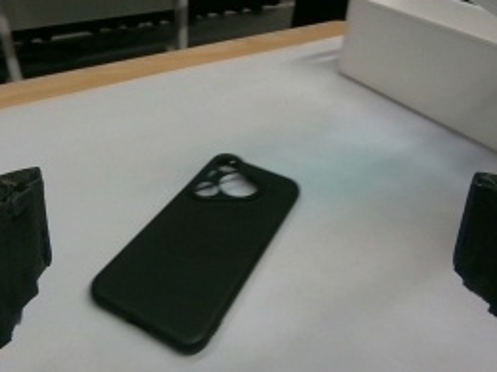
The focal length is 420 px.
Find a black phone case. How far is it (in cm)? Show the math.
Position in the image: (196, 246)
Edges: (156, 218), (248, 274)
Span in pixels = √((248 − 156)² + (274 − 218)²) = 108 px
Physical span ≈ 7.2 cm
Distance = focal length × physical span / span in pixels = 420 × 7.2 / 108 = 28.0 cm
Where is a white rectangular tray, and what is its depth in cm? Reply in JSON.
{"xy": [467, 83], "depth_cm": 38.4}
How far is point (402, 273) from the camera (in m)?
0.268
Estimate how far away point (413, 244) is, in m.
0.289
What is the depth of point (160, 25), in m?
2.333
